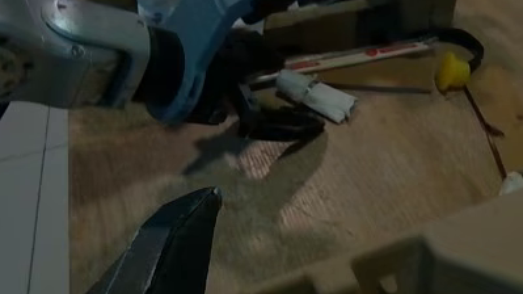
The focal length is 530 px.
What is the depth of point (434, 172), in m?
0.350
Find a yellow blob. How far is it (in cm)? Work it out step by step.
Position in the image: (448, 67)
Opposite edges: (448, 91), (460, 58)
Span in pixels = sqrt((460 - 448)^2 + (91 - 58)^2) = 35 px
Actual span: about 2.8 cm
Distance from the camera = focal length * actual span / span in pixels = 530 * 2.8 / 35 = 42.4 cm
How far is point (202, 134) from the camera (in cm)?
38.5
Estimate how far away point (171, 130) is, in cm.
39.1
